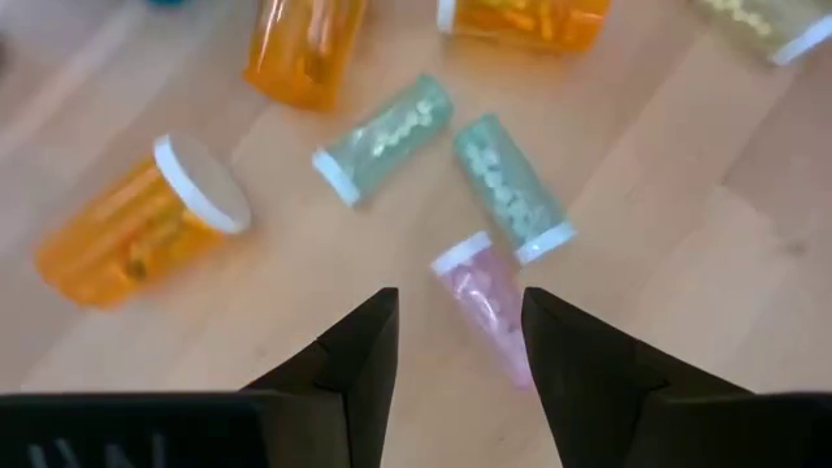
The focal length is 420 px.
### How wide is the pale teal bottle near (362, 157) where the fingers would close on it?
The breadth of the pale teal bottle near (362, 157) is about 22 mm.

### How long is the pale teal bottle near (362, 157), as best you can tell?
The longest side of the pale teal bottle near (362, 157) is approximately 63 mm.

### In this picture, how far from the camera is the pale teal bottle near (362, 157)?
The depth at the pale teal bottle near (362, 157) is 175 mm.

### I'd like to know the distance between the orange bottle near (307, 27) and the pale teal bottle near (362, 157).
The straight-line distance between the orange bottle near (307, 27) and the pale teal bottle near (362, 157) is 57 mm.

